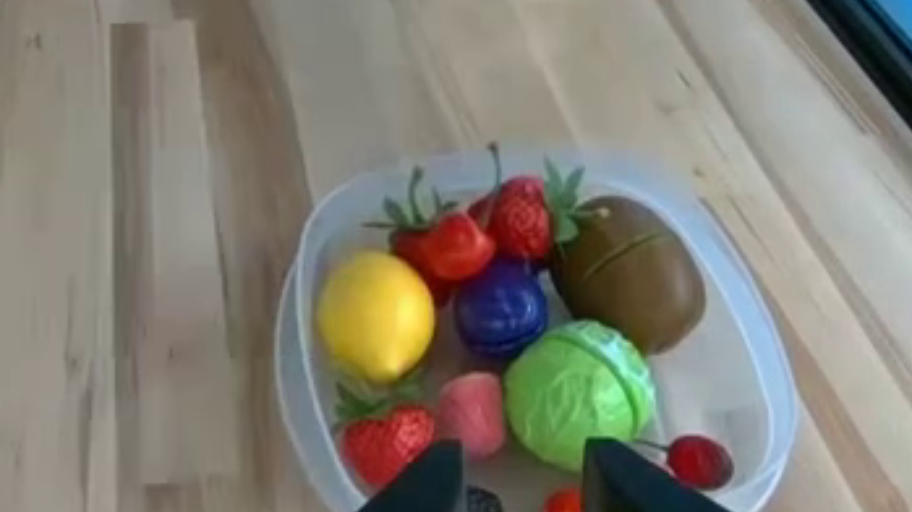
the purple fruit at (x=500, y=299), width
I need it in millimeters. 35 millimetres
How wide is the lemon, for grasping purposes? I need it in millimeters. 47 millimetres
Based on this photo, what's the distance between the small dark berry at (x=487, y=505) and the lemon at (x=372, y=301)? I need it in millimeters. 83 millimetres
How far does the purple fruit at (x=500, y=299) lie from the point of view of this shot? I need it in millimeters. 314 millimetres
